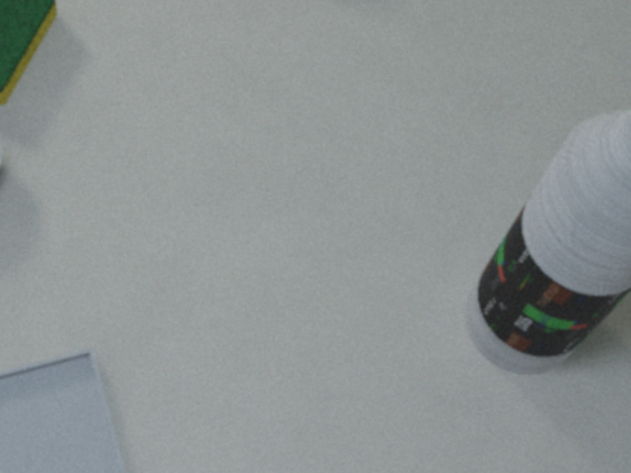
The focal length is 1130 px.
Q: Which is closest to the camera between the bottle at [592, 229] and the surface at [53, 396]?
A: The bottle at [592, 229]
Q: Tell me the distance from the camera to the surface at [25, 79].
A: 914 millimetres
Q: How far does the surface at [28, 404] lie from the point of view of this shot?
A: 797 millimetres
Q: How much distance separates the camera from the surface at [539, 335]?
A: 788 millimetres
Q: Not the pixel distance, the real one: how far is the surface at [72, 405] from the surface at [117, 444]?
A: 46 millimetres
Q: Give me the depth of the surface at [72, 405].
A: 800 millimetres
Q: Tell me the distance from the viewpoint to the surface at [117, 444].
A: 784 millimetres
